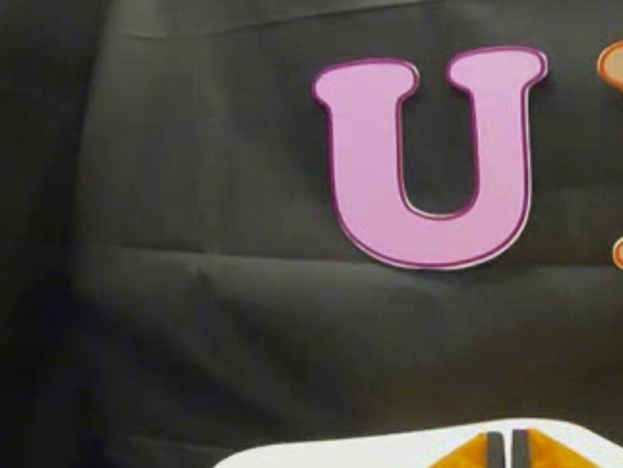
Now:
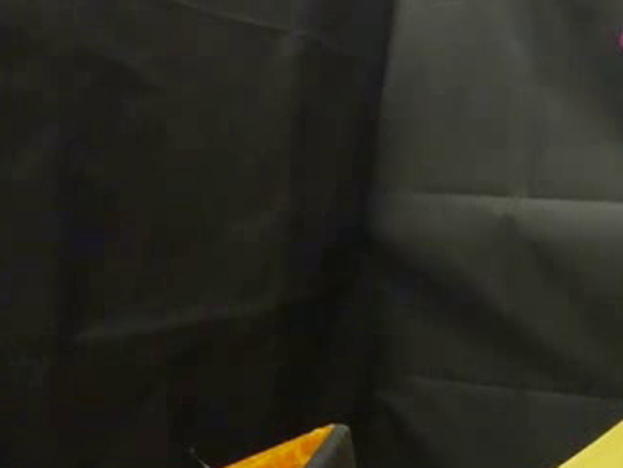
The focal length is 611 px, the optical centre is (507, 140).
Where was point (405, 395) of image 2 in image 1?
[133, 458]
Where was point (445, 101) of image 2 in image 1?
[137, 149]
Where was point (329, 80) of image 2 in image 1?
[14, 126]
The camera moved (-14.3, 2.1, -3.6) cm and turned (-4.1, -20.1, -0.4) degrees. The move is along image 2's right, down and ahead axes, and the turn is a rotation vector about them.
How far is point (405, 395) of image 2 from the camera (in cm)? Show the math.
In image 1: (133, 458)
Lens distortion: too large to triangulate
Estimated depth ≈ 100.6 cm
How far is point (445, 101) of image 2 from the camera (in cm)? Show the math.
In image 1: (137, 149)
Lens distortion: too large to triangulate
Estimated depth ≈ 96.3 cm
